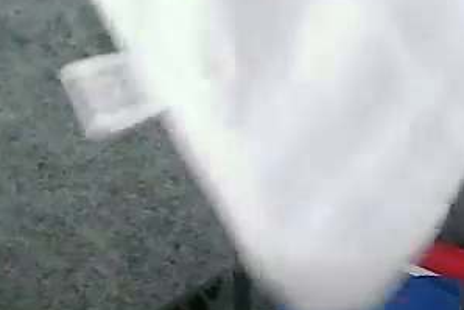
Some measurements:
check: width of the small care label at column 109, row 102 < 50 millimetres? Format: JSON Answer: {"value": true}
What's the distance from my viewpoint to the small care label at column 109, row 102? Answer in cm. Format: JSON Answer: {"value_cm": 21}
